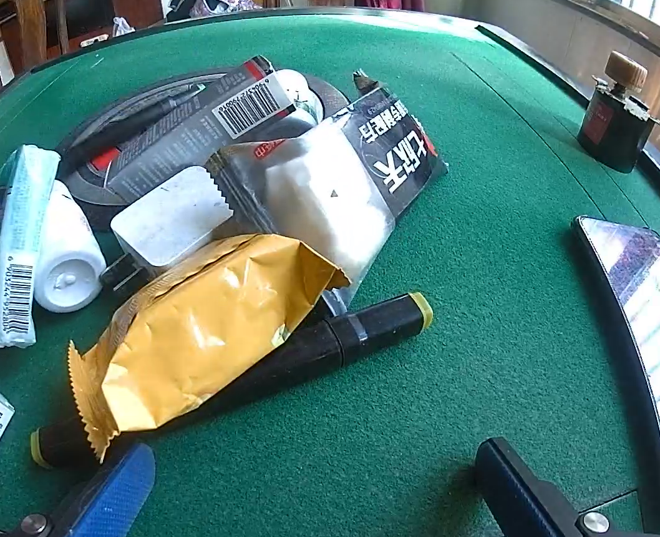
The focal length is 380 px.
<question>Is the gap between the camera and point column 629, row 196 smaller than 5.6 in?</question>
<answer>No.</answer>
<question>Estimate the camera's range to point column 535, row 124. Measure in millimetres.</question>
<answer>277 mm.</answer>
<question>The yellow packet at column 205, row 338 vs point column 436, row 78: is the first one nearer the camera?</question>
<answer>Yes.</answer>
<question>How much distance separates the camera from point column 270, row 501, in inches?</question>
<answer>3.9 in.</answer>
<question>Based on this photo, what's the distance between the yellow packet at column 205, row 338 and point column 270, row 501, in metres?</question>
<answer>0.053 m.</answer>
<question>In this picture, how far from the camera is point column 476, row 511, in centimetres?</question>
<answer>9.6 cm.</answer>
